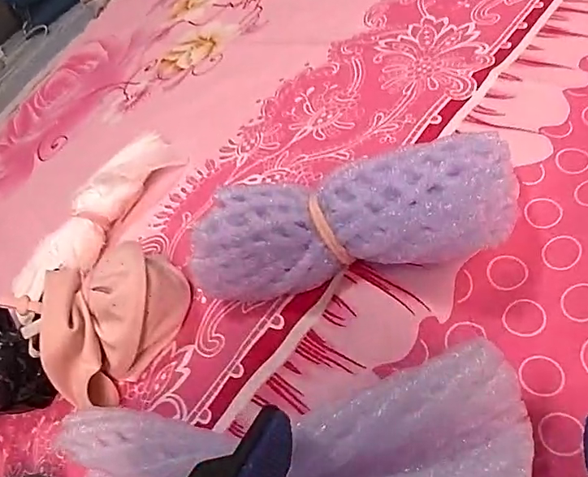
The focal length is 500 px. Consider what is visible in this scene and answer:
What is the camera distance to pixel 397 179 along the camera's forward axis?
174 mm

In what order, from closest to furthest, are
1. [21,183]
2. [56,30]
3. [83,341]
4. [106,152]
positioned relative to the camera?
[83,341] → [106,152] → [21,183] → [56,30]

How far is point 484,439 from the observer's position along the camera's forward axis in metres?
0.107

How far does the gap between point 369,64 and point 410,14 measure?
0.058 meters

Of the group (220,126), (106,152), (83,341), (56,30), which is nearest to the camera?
(83,341)

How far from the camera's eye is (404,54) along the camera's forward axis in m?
0.274

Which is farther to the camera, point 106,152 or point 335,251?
point 106,152

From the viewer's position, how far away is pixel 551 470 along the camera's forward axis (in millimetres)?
114

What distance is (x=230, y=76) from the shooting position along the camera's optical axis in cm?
36.3

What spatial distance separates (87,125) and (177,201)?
24.1cm

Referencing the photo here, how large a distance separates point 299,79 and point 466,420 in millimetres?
250

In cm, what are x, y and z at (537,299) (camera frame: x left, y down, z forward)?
(-8.0, 2.0, 15.0)

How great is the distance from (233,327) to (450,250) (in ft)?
0.308

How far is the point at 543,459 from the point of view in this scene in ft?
0.385

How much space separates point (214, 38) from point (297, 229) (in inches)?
12.80

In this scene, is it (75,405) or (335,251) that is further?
(75,405)

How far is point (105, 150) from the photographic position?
393 millimetres

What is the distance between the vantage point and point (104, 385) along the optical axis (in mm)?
205

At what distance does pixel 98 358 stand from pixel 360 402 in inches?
5.14

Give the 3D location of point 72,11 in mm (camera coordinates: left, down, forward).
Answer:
(638, -601, 1159)

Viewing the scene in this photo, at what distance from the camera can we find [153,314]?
7.99 inches

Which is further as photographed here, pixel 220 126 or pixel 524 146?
pixel 220 126

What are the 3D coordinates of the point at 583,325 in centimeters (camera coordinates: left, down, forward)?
(-9.0, 2.7, 13.6)
